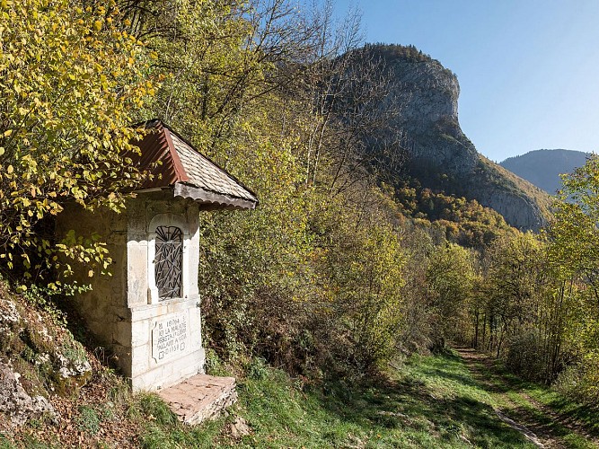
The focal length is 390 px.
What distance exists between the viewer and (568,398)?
14.7 m

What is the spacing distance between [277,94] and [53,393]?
12.5 meters

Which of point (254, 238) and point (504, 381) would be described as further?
point (504, 381)

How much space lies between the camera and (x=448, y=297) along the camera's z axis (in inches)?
1233

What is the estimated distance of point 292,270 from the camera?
9.60 meters

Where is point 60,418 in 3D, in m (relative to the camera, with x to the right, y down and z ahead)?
(-2.68, 2.17, 4.41)

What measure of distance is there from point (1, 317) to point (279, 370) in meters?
6.22

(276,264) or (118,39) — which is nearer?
(118,39)

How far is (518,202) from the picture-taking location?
78872 mm

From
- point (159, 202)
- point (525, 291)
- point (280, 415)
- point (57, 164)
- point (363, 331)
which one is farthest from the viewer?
point (525, 291)

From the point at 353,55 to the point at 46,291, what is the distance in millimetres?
15518

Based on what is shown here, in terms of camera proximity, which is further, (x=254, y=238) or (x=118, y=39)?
(x=254, y=238)

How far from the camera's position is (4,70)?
3879 mm

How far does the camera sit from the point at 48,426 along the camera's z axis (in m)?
4.19

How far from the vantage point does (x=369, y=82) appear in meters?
17.2

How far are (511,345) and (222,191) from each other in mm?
22234

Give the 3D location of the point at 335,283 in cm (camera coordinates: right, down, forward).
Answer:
(125, 204, 1352)

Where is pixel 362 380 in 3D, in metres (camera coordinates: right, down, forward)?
(2.01, 4.97, 12.41)

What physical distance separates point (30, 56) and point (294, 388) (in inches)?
321

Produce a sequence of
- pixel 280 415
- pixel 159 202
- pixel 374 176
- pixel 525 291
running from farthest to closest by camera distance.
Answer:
pixel 525 291 → pixel 374 176 → pixel 280 415 → pixel 159 202

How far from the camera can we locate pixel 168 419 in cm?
528

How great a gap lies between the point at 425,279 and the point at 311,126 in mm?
18025

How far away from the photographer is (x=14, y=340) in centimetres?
455
